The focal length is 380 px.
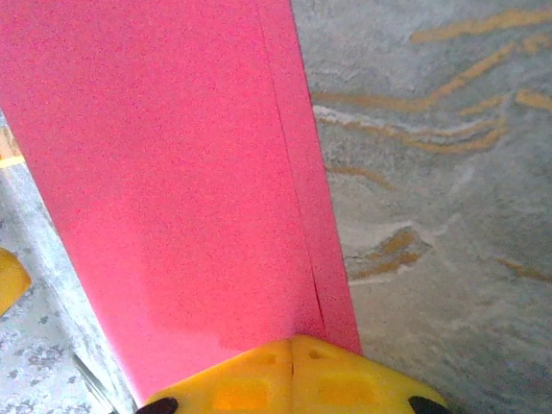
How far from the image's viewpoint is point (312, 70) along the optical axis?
2.40 inches

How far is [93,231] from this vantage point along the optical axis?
107 millimetres

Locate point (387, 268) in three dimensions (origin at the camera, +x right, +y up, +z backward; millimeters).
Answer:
(19, -11, -63)

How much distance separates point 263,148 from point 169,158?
27 mm

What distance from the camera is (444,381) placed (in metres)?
0.06

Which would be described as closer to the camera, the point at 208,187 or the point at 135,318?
the point at 208,187

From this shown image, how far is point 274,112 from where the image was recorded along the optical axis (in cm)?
6.8

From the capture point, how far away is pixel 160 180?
0.09m

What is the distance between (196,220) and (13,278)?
93 millimetres

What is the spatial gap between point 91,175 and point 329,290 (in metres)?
0.07

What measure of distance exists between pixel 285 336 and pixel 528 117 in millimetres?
69

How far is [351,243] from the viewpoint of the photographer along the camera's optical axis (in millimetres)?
68

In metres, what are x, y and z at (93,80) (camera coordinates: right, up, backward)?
(-0.043, 0.030, -0.090)

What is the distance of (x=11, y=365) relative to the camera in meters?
0.59

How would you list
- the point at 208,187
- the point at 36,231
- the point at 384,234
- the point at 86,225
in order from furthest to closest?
the point at 36,231, the point at 86,225, the point at 208,187, the point at 384,234

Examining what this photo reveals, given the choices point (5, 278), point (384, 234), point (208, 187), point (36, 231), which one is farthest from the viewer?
point (36, 231)

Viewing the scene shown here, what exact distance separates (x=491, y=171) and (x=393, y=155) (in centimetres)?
1.4

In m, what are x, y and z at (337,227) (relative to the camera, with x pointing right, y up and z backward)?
(0.011, -0.004, -0.069)

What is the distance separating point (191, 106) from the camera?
0.259ft

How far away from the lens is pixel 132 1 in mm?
77

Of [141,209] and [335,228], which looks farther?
[141,209]

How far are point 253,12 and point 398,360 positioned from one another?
0.07 metres

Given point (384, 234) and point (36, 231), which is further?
point (36, 231)
